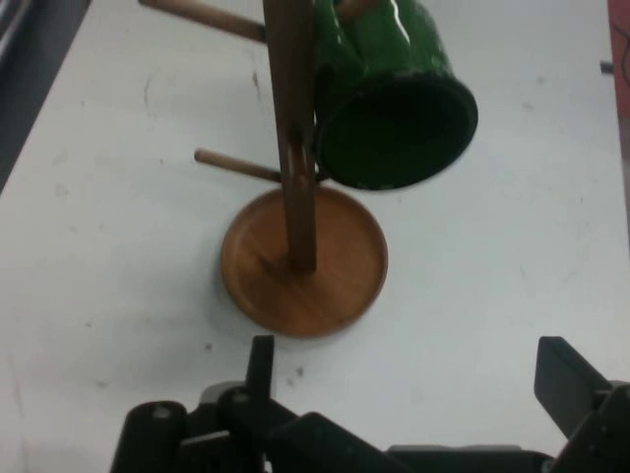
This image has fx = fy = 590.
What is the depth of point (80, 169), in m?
0.590
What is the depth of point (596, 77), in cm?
63.6
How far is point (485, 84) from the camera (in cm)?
63.3
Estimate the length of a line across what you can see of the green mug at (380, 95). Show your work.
Actual size ≈ 8.1 cm
Edges: (315, 95), (472, 95)
Size in the image = 472 - 315 = 157 px
